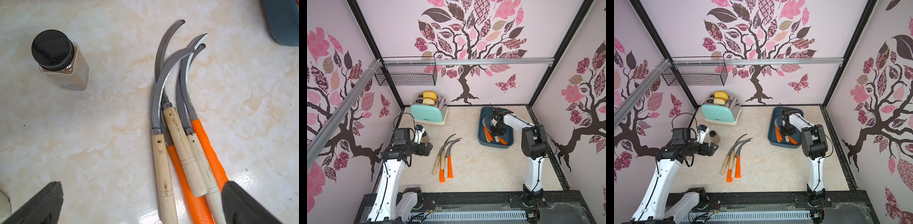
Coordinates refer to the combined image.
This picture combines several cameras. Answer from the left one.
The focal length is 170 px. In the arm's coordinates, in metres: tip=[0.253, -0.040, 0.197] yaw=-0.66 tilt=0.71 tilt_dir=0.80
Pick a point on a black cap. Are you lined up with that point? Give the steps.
Black cap: at (59, 60)
Going straight down, the gripper lands at: (129, 158)
Offset right in the image ≈ -0.082 m
Offset up in the image ≈ 0.105 m
Image right, in the arm's axes = (cos(yaw), sin(yaw)) = (cos(-0.66), sin(-0.66)) = (0.790, -0.613)
Image up, in the arm's axes = (-sin(yaw), cos(yaw)) = (0.613, 0.790)
Move = offset right · image right + offset up · image up = -0.082 · (0.790, -0.613) + 0.105 · (0.613, 0.790) = (0.000, 0.133) m
New position = tip + move = (0.253, -0.040) + (0.000, 0.133) = (0.253, 0.093) m
Length of the move = √(0.000² + 0.133²) = 0.133 m
Lined up (within 0.02 m)? 0.133 ≥ 0.02, so no
